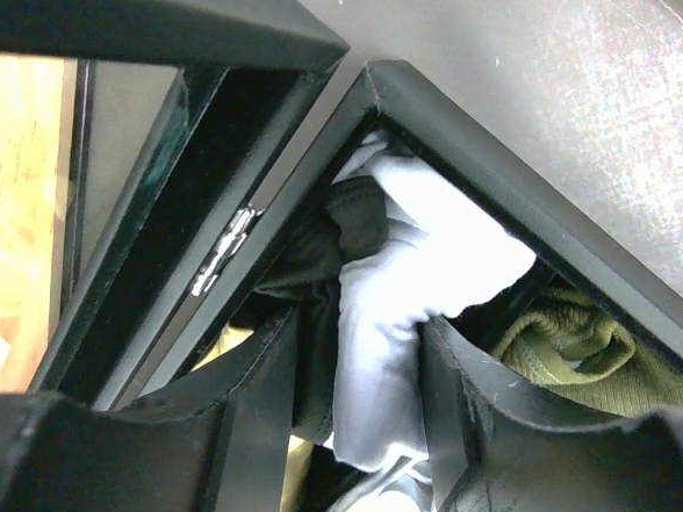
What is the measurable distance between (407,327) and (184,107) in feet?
0.26

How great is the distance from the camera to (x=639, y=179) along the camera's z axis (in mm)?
155

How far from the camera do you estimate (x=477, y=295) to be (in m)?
0.12

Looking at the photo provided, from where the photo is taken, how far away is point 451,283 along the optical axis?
0.12 m

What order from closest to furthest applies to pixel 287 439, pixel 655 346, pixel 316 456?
1. pixel 655 346
2. pixel 287 439
3. pixel 316 456

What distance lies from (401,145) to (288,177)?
30mm

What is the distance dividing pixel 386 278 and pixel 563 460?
7.7 cm

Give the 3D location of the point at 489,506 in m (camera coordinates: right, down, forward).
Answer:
(0.023, 0.039, 0.069)

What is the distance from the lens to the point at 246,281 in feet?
0.40

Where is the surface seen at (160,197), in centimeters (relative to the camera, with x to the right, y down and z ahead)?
(-4.0, -1.3, 10.2)

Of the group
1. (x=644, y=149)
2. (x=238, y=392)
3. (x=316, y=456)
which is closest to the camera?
(x=238, y=392)

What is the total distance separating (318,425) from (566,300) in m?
0.09

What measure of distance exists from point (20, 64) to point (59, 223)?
2.54 inches

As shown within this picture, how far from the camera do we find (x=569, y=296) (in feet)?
0.47

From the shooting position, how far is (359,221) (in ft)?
0.38

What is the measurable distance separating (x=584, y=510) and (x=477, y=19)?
0.15 metres

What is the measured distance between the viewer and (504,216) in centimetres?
9.8

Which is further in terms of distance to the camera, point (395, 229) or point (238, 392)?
point (395, 229)

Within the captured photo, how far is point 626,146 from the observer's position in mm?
152

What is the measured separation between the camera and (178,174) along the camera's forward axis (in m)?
0.10

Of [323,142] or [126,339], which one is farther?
[126,339]

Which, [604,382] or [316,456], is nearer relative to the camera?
[604,382]

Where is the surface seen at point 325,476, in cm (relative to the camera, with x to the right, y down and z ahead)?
(-0.6, 8.5, 17.4)
